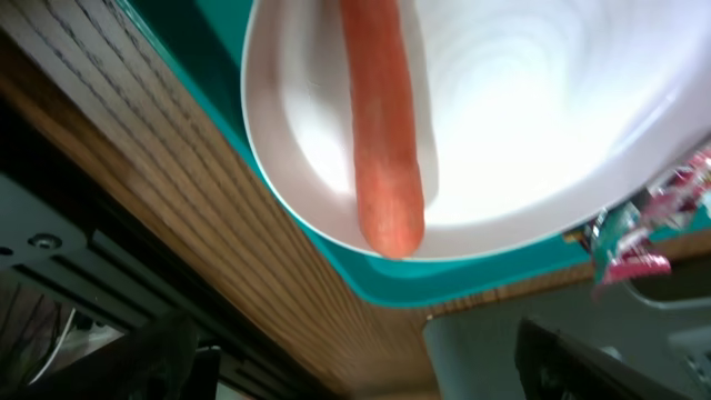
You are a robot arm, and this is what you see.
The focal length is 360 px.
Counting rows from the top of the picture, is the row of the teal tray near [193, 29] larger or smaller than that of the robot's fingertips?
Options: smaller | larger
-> smaller
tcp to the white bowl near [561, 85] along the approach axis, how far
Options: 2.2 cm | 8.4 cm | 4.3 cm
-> 8.4 cm
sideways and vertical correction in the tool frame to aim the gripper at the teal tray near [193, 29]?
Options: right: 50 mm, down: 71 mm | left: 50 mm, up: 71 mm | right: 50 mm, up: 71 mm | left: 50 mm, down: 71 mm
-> left: 50 mm, up: 71 mm
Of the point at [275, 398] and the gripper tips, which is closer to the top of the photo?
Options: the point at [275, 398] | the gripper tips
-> the gripper tips
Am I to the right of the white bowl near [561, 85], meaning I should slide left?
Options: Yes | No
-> No
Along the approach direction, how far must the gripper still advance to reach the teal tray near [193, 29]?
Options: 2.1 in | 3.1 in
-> 2.1 in
